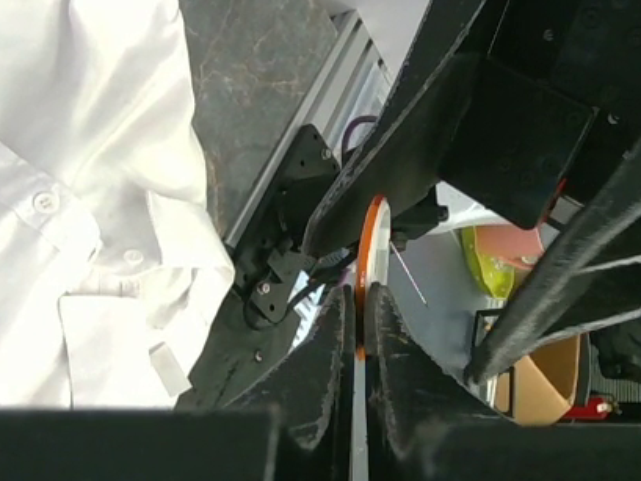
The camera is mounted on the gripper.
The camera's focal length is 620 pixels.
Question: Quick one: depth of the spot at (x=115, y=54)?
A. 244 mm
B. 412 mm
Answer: B

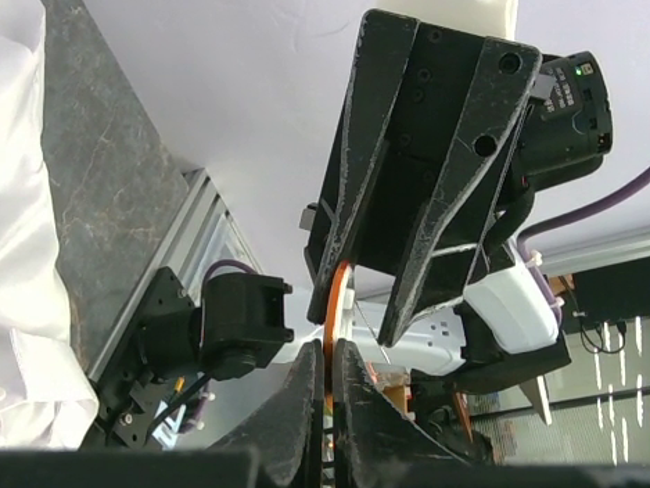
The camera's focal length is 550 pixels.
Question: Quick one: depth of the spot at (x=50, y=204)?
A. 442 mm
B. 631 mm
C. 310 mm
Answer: A

